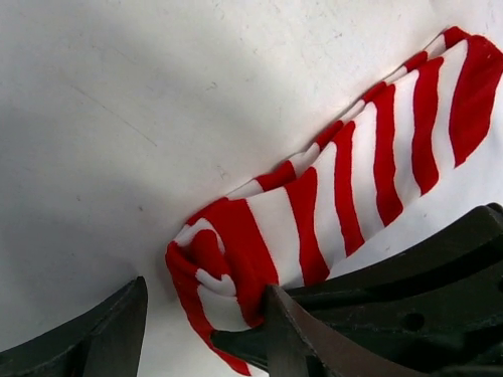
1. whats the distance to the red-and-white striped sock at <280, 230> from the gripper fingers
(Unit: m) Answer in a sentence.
The distance from the fingertips to the red-and-white striped sock at <280, 230> is 0.043 m.
